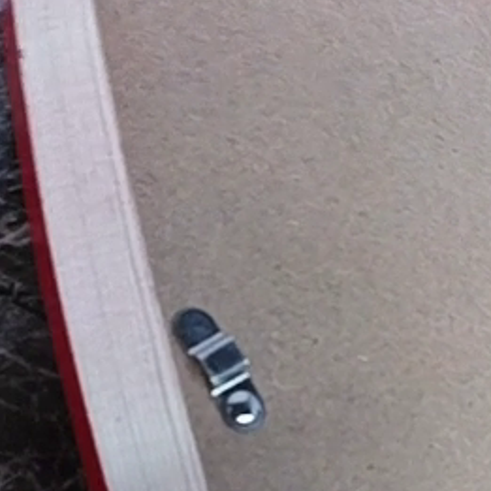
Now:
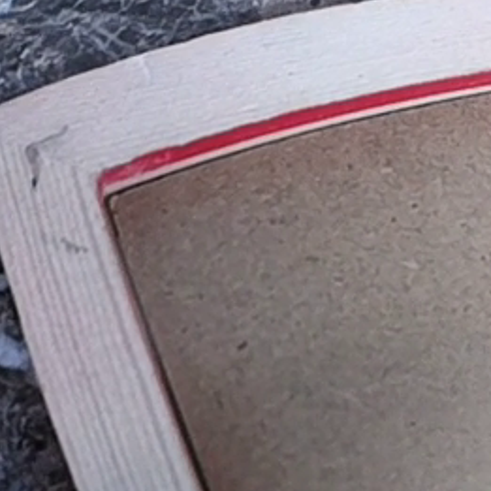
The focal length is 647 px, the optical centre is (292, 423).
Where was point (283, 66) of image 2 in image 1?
out of view
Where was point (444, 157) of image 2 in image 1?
out of view
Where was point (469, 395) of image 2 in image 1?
[319, 87]
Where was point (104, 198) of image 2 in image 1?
out of view
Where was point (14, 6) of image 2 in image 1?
out of view
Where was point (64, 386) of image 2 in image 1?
out of view
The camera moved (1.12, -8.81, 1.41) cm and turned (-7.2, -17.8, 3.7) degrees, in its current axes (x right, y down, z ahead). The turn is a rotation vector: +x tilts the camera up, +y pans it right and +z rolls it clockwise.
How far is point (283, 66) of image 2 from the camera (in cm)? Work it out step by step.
Match in image 1: out of view, so can't triangulate
Estimated depth ≈ 8.9 cm
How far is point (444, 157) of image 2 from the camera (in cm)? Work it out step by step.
Match in image 1: out of view, so can't triangulate
Estimated depth ≈ 9.8 cm
